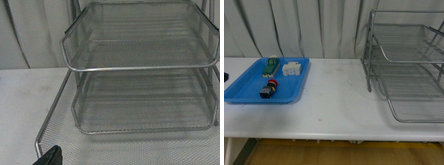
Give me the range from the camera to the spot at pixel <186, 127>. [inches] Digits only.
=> 20.0
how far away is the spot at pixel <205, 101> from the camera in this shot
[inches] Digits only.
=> 22.6
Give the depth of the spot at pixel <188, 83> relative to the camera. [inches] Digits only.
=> 25.3
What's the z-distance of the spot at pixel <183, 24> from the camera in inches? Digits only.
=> 27.9
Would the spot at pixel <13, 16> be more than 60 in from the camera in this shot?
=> Nope.
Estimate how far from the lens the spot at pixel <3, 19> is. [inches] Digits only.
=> 27.7
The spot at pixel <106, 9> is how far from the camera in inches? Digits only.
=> 27.9
